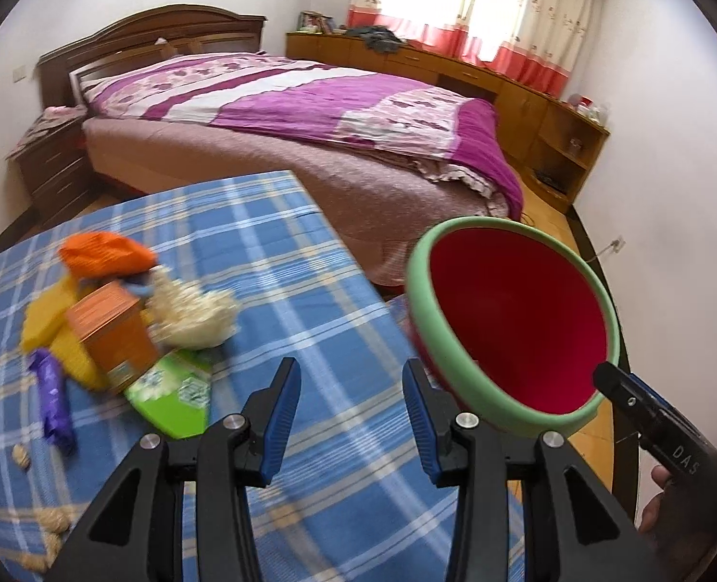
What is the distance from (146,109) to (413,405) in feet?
4.640

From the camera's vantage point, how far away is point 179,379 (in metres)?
0.150

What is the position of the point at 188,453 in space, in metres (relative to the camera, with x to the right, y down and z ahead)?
(-0.048, 0.046, 0.064)

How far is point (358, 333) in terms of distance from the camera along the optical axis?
221mm

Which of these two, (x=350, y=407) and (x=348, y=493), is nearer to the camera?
(x=348, y=493)

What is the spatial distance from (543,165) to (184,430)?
282.0 centimetres

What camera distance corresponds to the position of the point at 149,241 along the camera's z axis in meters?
0.246

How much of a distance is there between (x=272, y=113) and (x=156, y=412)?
0.828m

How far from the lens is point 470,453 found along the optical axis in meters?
0.065

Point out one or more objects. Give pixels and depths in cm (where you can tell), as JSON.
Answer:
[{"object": "purple quilt", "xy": [311, 97]}, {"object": "bin", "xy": [513, 322], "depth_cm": 38.7}, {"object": "blue plaid tablecloth", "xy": [272, 222], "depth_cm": 29.5}]

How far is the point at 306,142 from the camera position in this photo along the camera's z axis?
0.679 metres

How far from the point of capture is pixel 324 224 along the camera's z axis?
0.304 m

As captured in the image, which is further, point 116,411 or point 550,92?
point 550,92

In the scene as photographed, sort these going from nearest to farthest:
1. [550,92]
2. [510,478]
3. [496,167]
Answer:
1. [510,478]
2. [496,167]
3. [550,92]

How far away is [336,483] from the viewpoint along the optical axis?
146mm

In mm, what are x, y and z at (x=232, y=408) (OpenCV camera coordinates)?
(-79, 74, 164)

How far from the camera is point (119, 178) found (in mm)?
944

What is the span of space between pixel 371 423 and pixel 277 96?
3.279 ft
